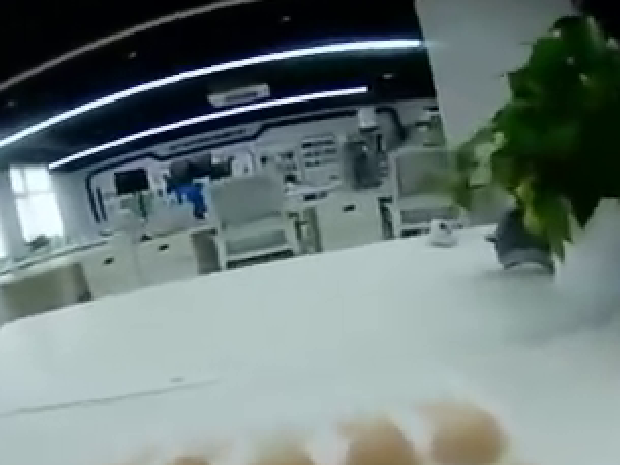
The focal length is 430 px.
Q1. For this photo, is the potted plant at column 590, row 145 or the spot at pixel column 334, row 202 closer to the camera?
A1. The potted plant at column 590, row 145 is closer.

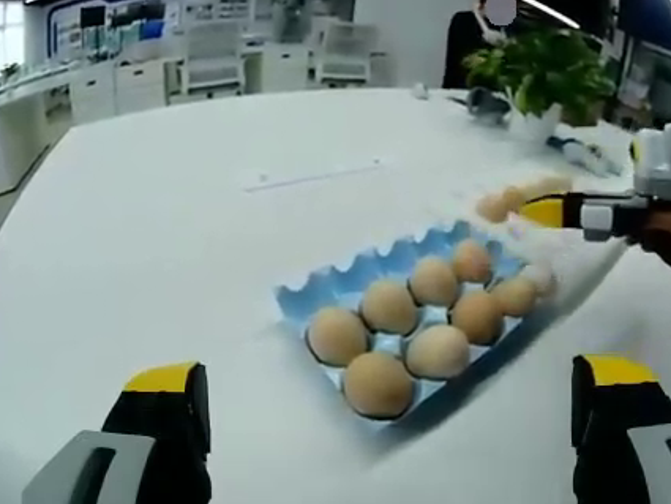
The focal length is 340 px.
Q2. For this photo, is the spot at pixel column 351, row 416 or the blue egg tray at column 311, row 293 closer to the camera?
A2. The spot at pixel column 351, row 416 is closer.

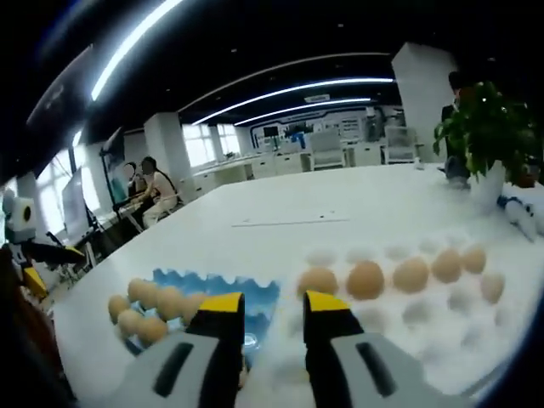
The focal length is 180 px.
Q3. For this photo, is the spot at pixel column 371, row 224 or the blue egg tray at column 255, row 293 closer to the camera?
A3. The blue egg tray at column 255, row 293 is closer.

